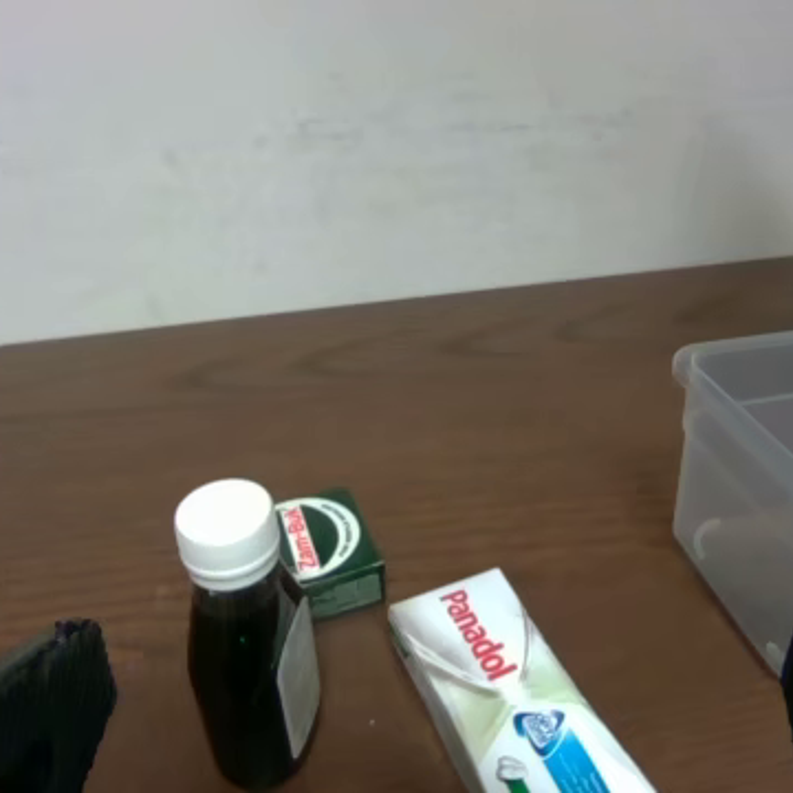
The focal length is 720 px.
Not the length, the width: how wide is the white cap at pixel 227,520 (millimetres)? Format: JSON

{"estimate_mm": 28}

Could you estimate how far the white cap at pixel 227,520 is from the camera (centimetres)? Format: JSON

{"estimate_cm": 21}

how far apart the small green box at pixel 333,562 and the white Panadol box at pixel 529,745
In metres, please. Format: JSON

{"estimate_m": 0.12}

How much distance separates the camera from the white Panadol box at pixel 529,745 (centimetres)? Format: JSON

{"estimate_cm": 23}

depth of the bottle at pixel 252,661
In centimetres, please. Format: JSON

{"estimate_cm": 22}

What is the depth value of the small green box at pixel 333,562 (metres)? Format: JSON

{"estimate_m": 0.31}

